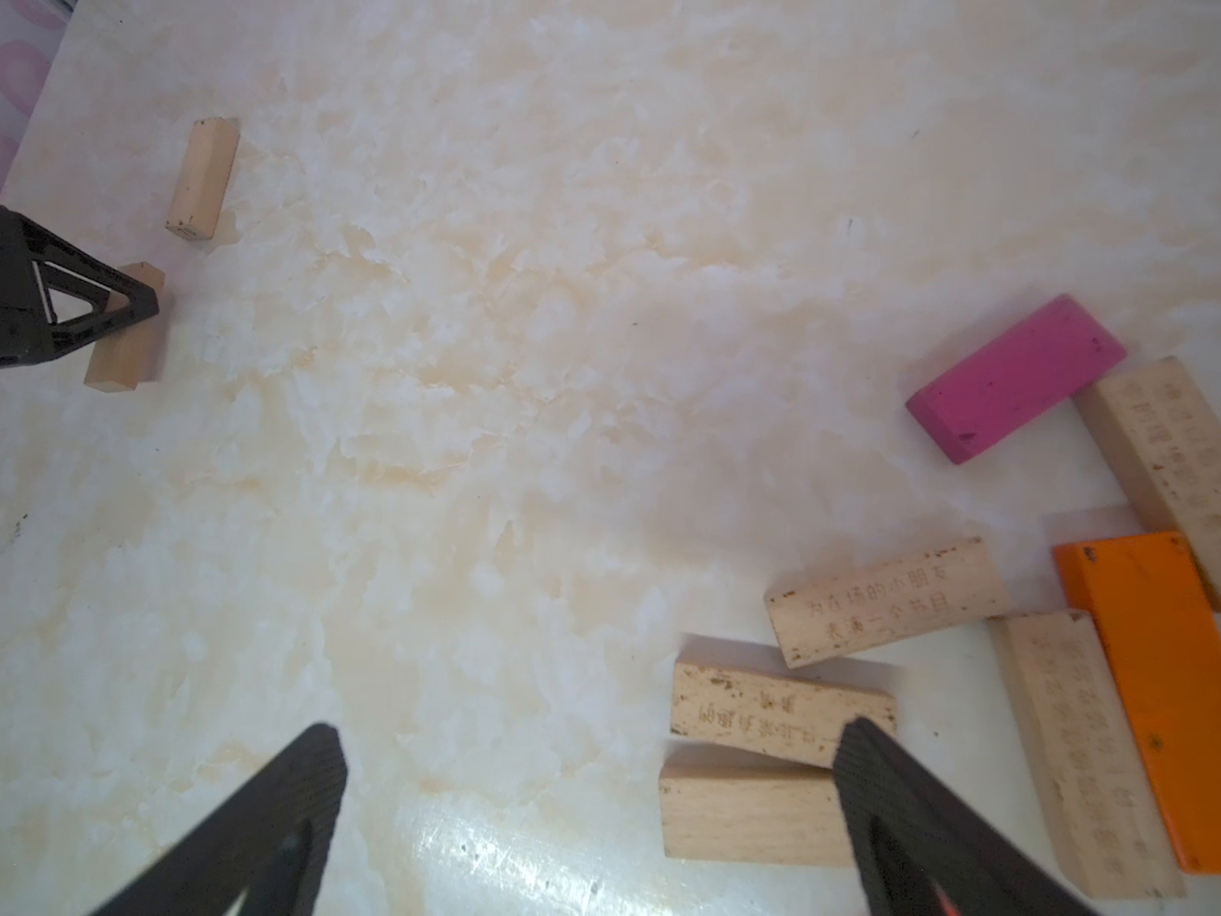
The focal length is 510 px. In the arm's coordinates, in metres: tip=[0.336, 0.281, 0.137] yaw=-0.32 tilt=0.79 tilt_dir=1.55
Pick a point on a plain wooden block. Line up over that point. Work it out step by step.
Plain wooden block: at (925, 593)
Spot straight below the gripper: (665, 684)
Offset right in the image ≈ 0.091 m
Offset up in the image ≈ 0.031 m
Image right, in the arm's axes = (cos(yaw), sin(yaw)) = (cos(-0.32), sin(-0.32)) = (0.949, -0.315)
Image up, in the arm's axes = (-sin(yaw), cos(yaw)) = (0.315, 0.949)
Move = offset right * image right + offset up * image up = 0.091 * (0.949, -0.315) + 0.031 * (0.315, 0.949) = (0.096, 0.001) m
Goal = tip + move = (0.336, 0.281) + (0.096, 0.001) = (0.432, 0.282) m
Length of the move = sqrt(0.096^2 + 0.001^2) = 0.096 m
Lined up to begin with (within 0.02 m)? 0.096 >= 0.02, so no
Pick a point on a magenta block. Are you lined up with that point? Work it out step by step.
Magenta block: at (1052, 354)
Spot straight below the gripper: (665, 684)
Offset right in the image ≈ 0.142 m
Offset up in the image ≈ 0.108 m
Image right, in the arm's axes = (cos(yaw), sin(yaw)) = (cos(-0.32), sin(-0.32)) = (0.949, -0.315)
Image up, in the arm's axes = (-sin(yaw), cos(yaw)) = (0.315, 0.949)
Move = offset right * image right + offset up * image up = 0.142 * (0.949, -0.315) + 0.108 * (0.315, 0.949) = (0.169, 0.058) m
Goal = tip + move = (0.336, 0.281) + (0.169, 0.058) = (0.505, 0.339) m
Length of the move = sqrt(0.169^2 + 0.058^2) = 0.179 m
Lined up (within 0.02 m)? 0.179 >= 0.02, so no
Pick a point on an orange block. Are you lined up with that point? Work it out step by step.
Orange block: at (1129, 580)
Spot straight below the gripper: (665, 684)
Offset right in the image ≈ 0.150 m
Offset up in the image ≈ 0.035 m
Image right, in the arm's axes = (cos(yaw), sin(yaw)) = (cos(-0.32), sin(-0.32)) = (0.949, -0.315)
Image up, in the arm's axes = (-sin(yaw), cos(yaw)) = (0.315, 0.949)
Move = offset right * image right + offset up * image up = 0.150 * (0.949, -0.315) + 0.035 * (0.315, 0.949) = (0.153, -0.014) m
Goal = tip + move = (0.336, 0.281) + (0.153, -0.014) = (0.489, 0.267) m
Length of the move = sqrt(0.153^2 + (-0.014)^2) = 0.154 m
Lined up (within 0.02 m)? 0.154 >= 0.02, so no
